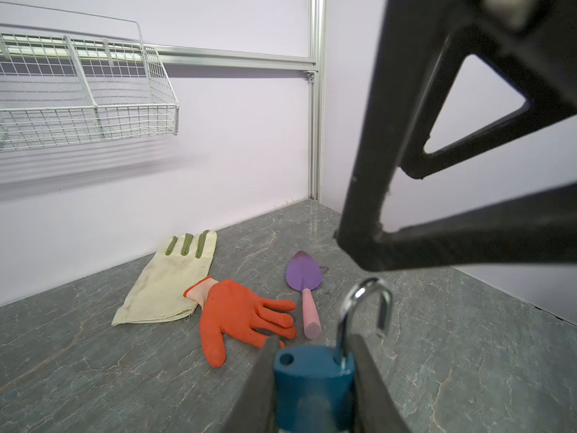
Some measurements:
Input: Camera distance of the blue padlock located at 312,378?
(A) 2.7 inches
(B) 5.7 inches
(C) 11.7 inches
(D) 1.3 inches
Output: (A) 2.7 inches
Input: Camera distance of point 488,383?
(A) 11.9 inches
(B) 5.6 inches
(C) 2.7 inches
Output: (A) 11.9 inches
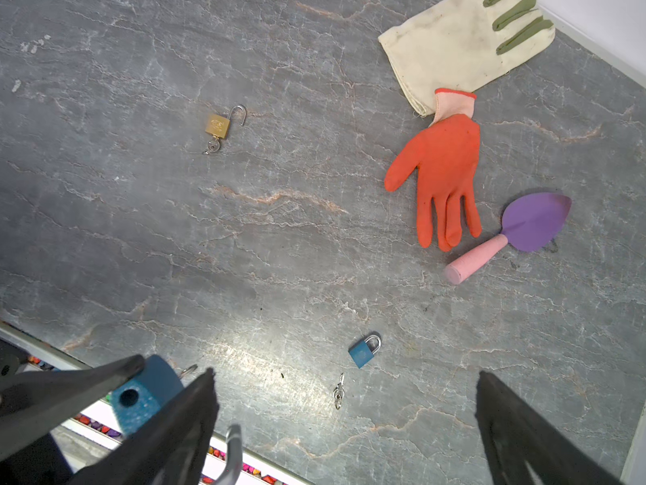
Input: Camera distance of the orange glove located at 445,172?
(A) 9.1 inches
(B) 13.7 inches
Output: (B) 13.7 inches
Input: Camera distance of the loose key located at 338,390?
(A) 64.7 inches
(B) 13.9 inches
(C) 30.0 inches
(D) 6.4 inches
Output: (B) 13.9 inches
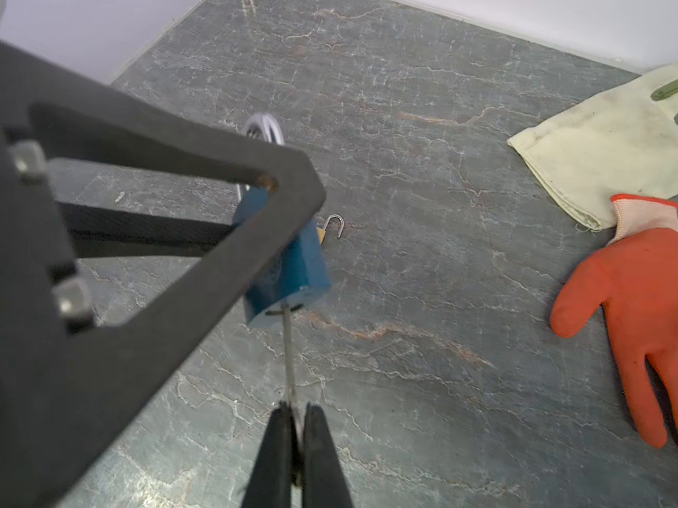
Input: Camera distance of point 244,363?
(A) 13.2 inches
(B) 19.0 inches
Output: (A) 13.2 inches
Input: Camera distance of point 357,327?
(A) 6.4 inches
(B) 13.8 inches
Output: (B) 13.8 inches
